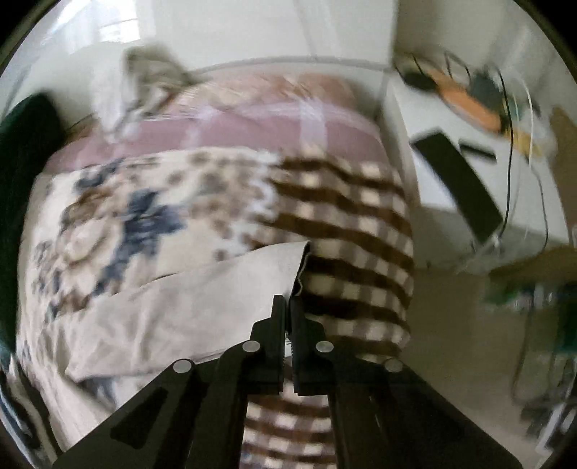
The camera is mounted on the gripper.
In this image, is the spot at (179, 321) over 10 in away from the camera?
no
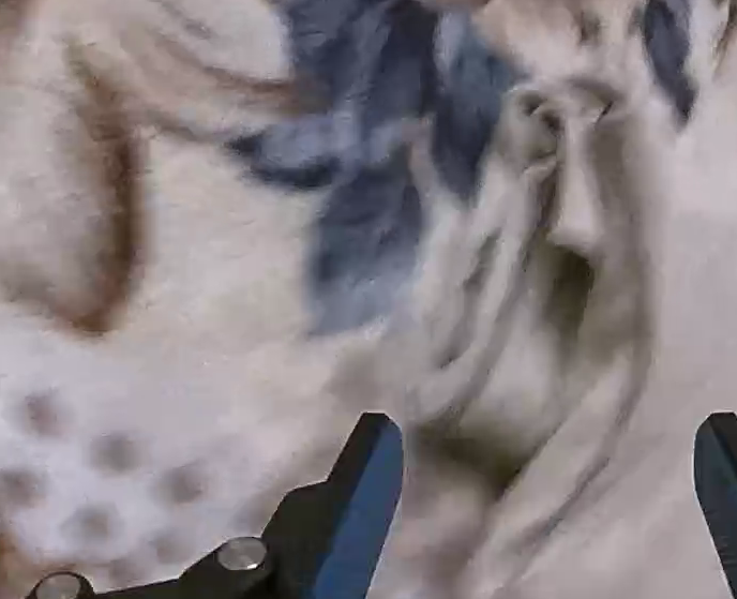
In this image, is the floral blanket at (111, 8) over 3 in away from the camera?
yes
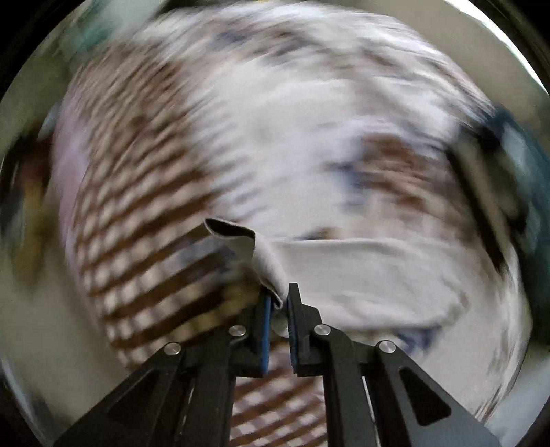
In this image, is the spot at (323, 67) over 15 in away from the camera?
no
